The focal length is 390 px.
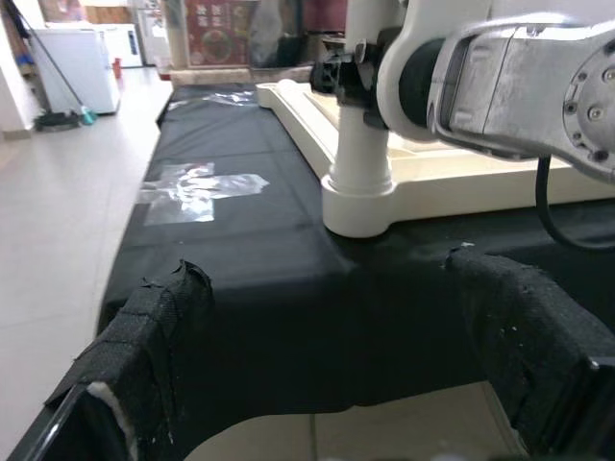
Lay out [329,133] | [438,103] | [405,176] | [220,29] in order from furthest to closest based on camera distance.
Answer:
[220,29], [329,133], [405,176], [438,103]

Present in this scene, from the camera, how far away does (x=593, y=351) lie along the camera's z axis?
0.061 metres

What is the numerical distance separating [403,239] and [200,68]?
1.162 m

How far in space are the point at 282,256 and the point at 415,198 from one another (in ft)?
0.412

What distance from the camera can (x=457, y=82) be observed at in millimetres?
190

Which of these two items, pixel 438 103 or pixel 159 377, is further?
pixel 438 103

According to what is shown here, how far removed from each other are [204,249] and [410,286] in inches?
6.44

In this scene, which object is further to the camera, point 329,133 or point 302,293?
point 329,133

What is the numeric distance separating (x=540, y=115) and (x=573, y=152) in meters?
0.019

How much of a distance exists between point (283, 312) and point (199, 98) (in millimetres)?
656

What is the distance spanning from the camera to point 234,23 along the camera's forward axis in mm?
1236

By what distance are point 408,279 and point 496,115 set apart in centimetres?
14.7

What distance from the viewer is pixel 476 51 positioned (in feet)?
0.587

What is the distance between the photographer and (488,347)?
8.6 centimetres

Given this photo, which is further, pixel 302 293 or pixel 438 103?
pixel 302 293

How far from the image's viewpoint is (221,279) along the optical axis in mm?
278

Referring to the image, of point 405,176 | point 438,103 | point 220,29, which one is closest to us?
point 438,103

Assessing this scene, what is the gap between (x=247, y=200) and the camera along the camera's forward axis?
0.395 meters

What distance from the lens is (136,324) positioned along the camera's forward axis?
0.075 meters

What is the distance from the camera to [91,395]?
0.198 ft

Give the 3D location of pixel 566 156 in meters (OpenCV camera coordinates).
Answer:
(0.099, -0.027, 0.154)

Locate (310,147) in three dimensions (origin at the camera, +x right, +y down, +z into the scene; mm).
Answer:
(-3, -93, 461)

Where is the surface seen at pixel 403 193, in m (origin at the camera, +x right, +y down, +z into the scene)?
(0.076, -0.028, 0.334)
